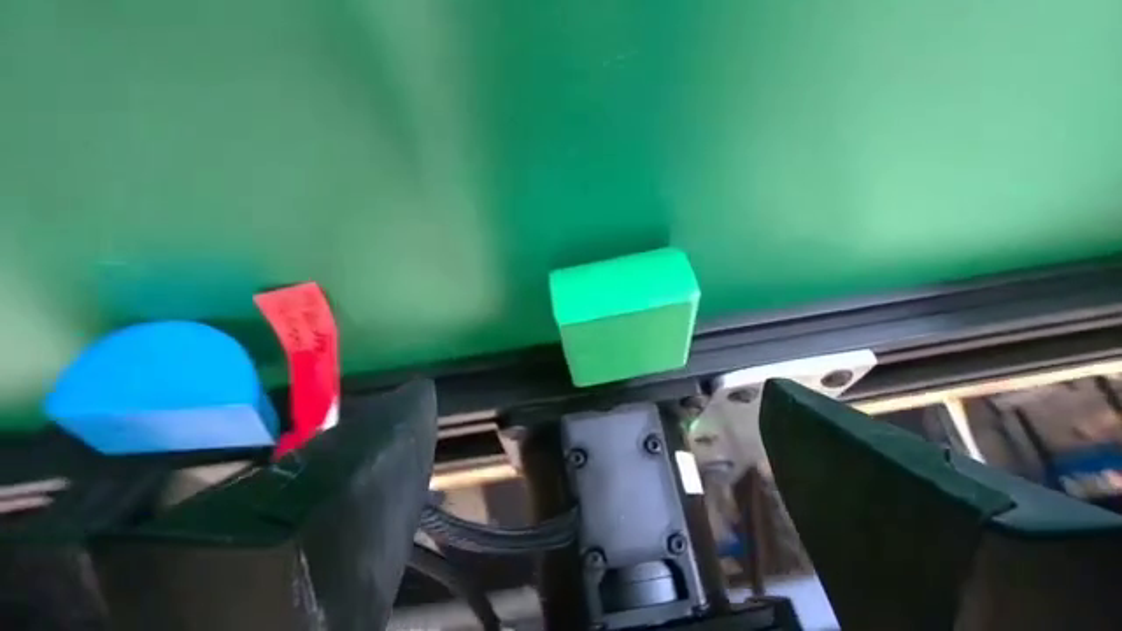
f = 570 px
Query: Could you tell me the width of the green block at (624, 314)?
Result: About 0.035 m.
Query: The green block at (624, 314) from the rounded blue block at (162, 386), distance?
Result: The distance is about 0.109 m.
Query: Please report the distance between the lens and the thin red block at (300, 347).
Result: Close to 0.144 m.
